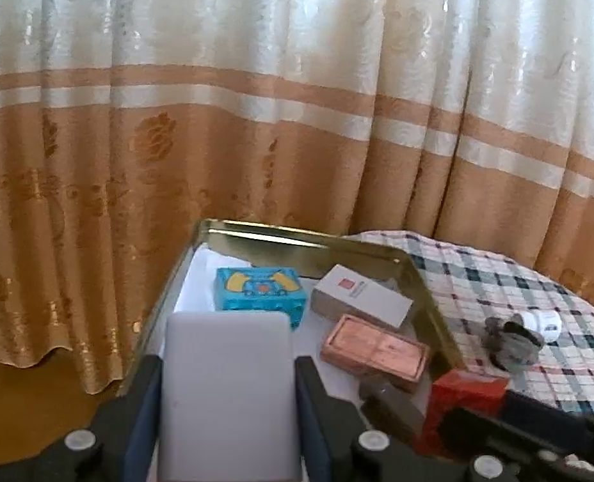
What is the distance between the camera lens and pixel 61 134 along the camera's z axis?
53.6cm

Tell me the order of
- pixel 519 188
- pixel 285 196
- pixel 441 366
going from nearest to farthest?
pixel 441 366, pixel 519 188, pixel 285 196

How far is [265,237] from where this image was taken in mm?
355

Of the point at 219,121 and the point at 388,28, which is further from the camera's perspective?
the point at 219,121

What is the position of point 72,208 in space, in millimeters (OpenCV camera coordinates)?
(-386, -63, 600)

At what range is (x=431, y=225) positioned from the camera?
1.887ft

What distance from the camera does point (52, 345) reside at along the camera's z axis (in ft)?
2.74

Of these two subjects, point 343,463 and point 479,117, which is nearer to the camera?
point 343,463

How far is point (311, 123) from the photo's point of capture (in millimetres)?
576

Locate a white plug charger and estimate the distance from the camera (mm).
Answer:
(226, 401), 94 mm

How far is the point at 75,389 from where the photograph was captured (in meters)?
0.80

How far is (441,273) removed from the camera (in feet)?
1.48

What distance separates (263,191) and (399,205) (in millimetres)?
204

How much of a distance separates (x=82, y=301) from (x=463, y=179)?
2.331ft

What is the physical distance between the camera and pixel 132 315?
0.68 metres

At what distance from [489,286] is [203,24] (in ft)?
1.82

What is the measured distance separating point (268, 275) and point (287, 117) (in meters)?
0.36

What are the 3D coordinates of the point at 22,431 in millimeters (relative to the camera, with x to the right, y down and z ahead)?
(-613, 437, 654)

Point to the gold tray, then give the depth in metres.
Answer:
[277, 236], 0.356 metres
